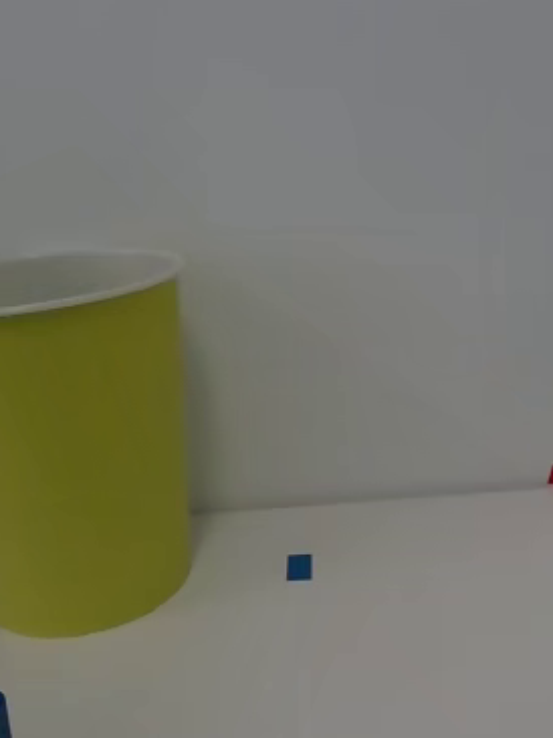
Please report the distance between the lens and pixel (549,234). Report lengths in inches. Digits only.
23.2
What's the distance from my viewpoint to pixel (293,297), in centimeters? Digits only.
62.5
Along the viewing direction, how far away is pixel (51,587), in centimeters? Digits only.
51.5
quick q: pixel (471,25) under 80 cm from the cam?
yes
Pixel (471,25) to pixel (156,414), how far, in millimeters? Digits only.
329
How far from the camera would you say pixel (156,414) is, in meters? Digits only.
0.510
